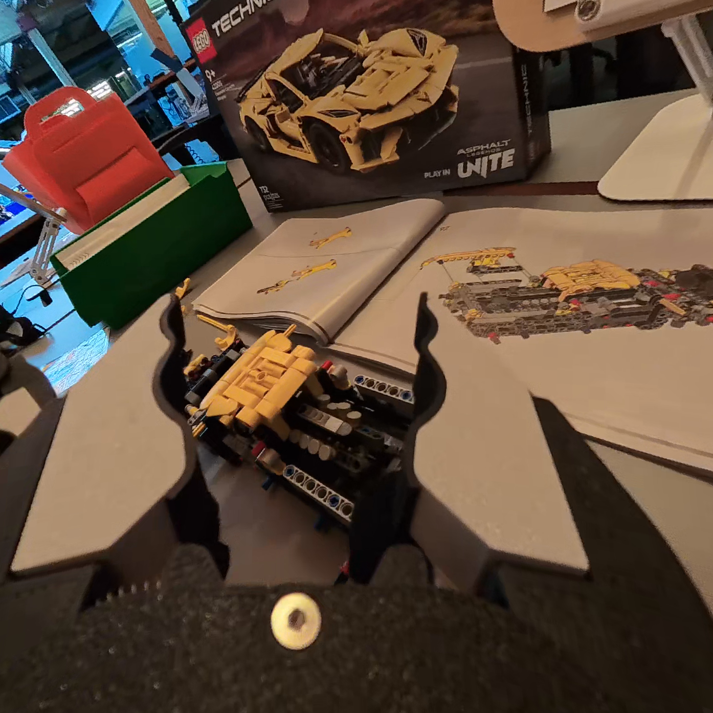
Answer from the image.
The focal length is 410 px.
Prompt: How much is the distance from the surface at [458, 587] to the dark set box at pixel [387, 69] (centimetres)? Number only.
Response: 44.7

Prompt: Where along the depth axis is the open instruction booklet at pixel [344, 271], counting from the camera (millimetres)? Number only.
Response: 381

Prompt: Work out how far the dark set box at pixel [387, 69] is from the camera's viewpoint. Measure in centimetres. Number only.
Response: 38.9

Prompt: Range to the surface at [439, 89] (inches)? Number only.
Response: 15.0

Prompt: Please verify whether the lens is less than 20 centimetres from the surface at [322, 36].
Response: No.

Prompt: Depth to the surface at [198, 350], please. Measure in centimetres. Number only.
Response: 41.8

